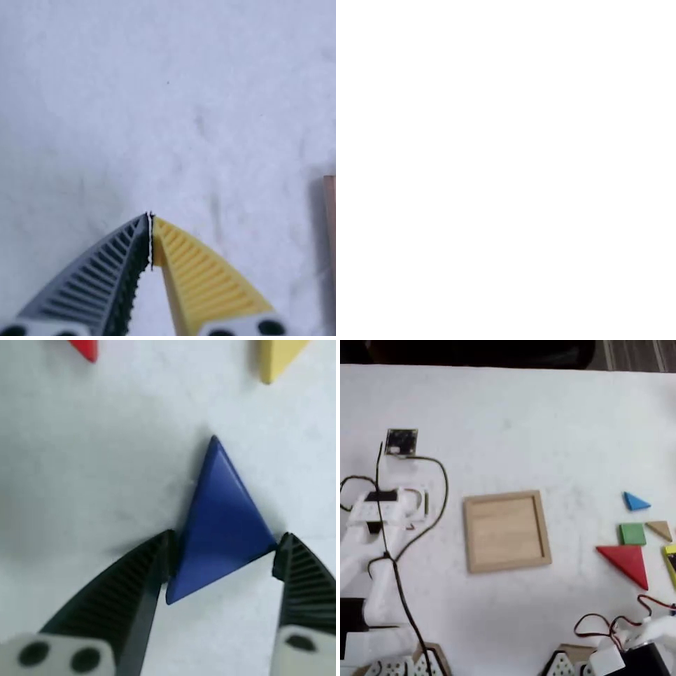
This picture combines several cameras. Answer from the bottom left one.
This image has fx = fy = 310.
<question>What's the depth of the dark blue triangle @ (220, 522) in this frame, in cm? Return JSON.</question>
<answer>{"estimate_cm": 12.1}</answer>
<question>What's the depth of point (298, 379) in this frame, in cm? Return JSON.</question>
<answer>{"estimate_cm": 10.8}</answer>
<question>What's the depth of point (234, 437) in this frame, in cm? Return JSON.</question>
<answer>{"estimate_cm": 11.6}</answer>
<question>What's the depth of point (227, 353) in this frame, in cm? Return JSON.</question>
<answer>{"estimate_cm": 10.3}</answer>
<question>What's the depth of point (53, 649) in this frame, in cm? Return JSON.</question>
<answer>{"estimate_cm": 7.6}</answer>
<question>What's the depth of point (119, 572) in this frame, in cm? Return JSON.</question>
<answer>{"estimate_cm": 10.6}</answer>
